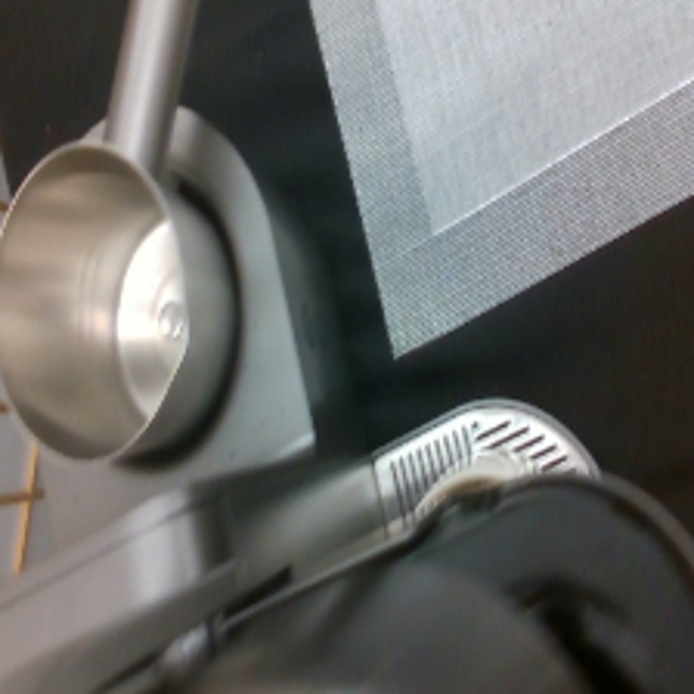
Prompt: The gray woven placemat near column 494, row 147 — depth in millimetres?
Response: 477 mm.

